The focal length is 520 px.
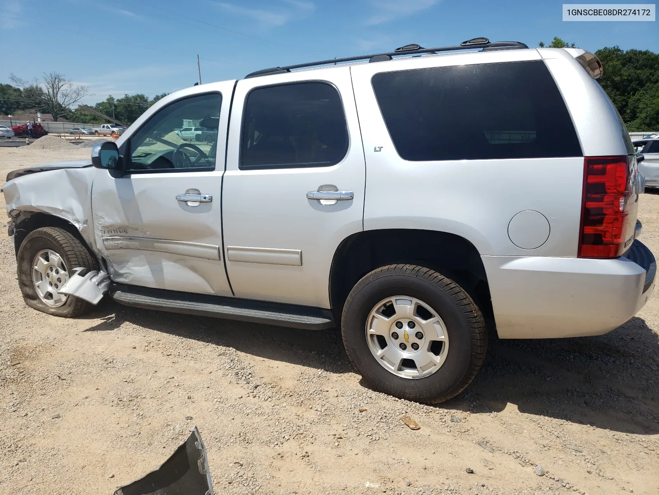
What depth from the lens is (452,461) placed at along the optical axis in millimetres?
2707

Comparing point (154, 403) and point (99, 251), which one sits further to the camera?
point (99, 251)

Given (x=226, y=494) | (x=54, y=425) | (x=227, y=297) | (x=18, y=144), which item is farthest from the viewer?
(x=18, y=144)

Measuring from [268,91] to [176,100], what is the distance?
33.0 inches

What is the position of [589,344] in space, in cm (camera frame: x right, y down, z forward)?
(204, 76, 405)

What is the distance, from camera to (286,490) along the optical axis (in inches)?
98.5

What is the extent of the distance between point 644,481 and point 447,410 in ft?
3.48

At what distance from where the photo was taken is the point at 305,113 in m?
3.46

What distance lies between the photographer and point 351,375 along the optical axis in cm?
365

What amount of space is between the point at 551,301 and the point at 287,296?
5.59 ft

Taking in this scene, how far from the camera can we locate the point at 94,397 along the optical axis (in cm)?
334

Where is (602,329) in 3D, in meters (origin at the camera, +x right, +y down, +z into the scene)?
(1.49, 0.45, 2.82)

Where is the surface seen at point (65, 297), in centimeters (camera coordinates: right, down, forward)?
(-236, 44, 459)

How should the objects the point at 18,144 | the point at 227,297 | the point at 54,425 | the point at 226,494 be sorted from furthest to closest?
the point at 18,144, the point at 227,297, the point at 54,425, the point at 226,494

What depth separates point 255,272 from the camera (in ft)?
11.9

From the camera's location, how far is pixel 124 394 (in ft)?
11.0

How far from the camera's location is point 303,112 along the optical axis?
3.47 meters

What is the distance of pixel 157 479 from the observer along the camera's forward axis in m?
2.14

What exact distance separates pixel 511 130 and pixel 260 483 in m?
2.28

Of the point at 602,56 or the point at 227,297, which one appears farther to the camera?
the point at 602,56

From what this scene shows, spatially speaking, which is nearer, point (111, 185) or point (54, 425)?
point (54, 425)

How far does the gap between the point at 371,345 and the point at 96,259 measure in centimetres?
265

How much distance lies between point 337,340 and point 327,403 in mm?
1024
